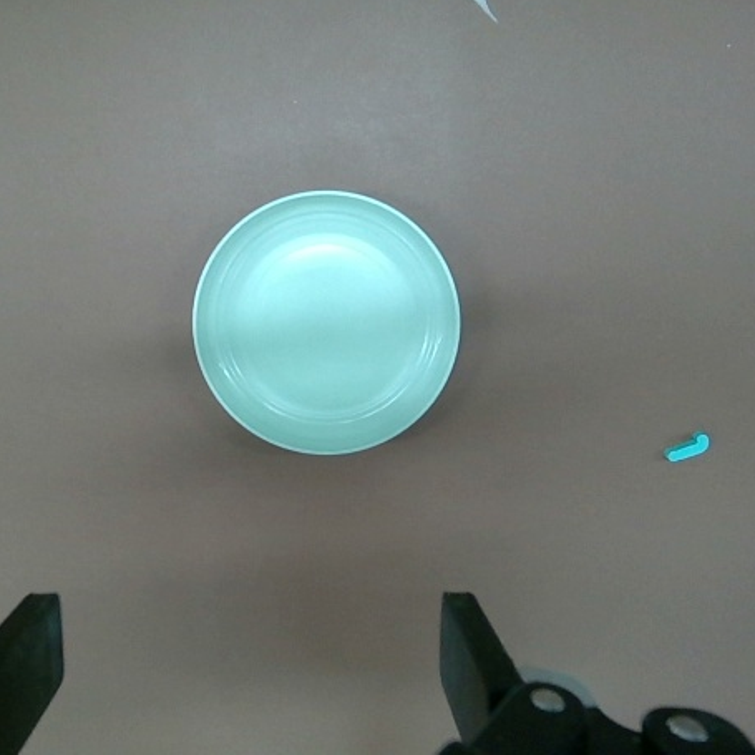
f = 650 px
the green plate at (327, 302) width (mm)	197
